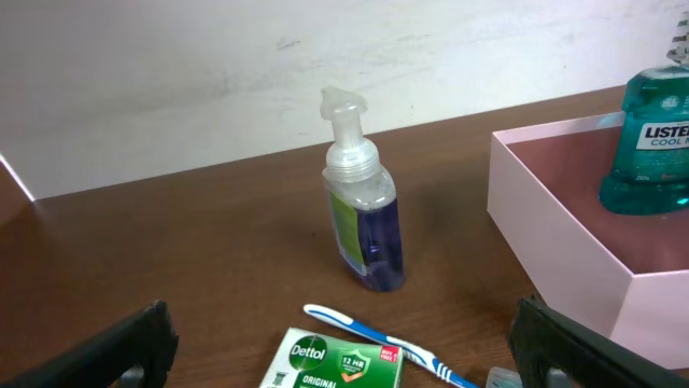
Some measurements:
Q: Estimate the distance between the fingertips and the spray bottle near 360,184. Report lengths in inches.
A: around 6.7 in
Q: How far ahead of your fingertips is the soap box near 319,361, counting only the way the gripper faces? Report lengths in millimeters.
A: around 91 mm
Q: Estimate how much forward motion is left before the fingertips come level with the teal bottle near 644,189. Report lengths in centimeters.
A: around 22.2 cm
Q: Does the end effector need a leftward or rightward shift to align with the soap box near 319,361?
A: left
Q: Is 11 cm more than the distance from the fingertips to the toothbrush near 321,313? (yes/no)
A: no
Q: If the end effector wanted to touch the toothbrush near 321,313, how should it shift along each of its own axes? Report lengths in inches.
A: 0.8 in to the left / 5.8 in down / 6.0 in forward
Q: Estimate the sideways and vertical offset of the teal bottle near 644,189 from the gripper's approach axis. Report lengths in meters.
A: 0.279 m to the right / 0.065 m down
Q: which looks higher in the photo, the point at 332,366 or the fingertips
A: the fingertips
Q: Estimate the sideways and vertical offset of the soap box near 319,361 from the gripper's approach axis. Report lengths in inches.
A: 0.7 in to the left / 5.2 in down
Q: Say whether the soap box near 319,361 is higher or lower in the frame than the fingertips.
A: lower
